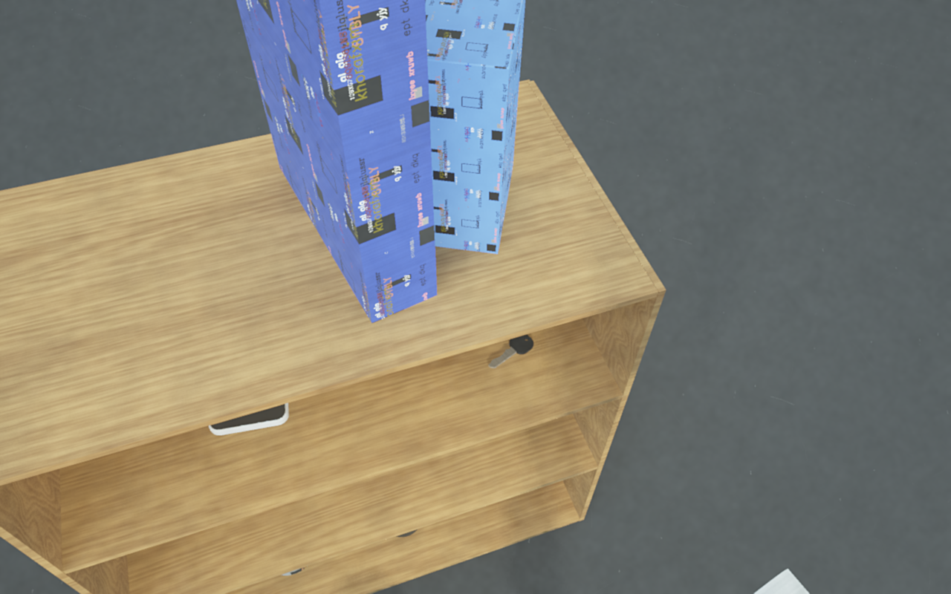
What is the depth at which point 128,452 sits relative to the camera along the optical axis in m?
0.66

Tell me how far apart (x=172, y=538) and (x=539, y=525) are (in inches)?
18.67

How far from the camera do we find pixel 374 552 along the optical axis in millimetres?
923

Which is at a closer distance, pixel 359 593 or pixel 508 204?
pixel 508 204

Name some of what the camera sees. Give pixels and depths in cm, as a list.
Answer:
- key (515, 348): 72.5 cm

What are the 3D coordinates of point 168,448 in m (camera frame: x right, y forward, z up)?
(-0.269, 0.660, -0.133)

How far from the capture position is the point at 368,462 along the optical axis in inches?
25.82

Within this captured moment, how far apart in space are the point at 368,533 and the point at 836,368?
72.8 centimetres

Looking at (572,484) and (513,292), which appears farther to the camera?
(572,484)

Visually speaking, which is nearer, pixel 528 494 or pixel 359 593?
pixel 359 593

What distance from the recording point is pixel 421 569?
91.1 cm

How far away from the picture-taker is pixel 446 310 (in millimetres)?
560

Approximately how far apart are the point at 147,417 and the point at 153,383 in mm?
26

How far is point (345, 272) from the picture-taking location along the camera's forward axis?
56.3cm

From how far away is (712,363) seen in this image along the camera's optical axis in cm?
110.3

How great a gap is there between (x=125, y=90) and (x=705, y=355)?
3.864ft

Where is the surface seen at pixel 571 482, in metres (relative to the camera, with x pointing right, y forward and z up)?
(0.121, 0.944, -0.232)

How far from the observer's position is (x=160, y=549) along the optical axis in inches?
30.07
